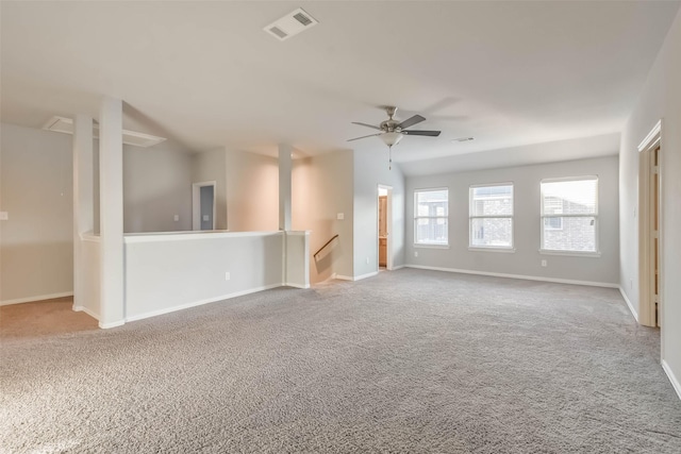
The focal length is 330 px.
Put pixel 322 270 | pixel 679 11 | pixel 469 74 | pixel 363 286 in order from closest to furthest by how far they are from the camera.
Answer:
pixel 679 11, pixel 469 74, pixel 363 286, pixel 322 270

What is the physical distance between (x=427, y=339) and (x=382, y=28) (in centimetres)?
286

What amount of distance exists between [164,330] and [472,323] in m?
3.54

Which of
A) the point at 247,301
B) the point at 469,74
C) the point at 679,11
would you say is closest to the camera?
the point at 679,11

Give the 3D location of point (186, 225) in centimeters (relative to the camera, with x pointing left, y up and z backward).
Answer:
(327, 2, -694)

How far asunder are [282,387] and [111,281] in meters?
2.71

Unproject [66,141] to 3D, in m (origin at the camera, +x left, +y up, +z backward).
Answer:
(4.42, 1.37, -5.25)

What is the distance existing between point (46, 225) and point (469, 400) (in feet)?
20.4

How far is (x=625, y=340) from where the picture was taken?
10.8ft

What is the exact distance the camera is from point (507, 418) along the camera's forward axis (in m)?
2.00

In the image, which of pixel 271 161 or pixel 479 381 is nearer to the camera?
pixel 479 381

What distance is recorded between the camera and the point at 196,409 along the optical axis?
210 cm

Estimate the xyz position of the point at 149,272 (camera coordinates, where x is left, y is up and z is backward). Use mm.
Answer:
(2464, -590, -4203)

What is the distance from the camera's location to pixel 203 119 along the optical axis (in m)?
4.69

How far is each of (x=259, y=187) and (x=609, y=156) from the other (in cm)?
677

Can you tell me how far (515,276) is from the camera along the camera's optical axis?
22.6ft

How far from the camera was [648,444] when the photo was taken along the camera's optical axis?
69.4 inches

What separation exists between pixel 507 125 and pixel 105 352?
5.76 m

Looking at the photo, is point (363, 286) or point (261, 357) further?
point (363, 286)

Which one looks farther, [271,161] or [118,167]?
[271,161]

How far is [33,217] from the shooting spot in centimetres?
490

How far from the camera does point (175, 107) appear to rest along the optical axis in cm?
418

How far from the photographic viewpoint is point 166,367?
8.93 feet
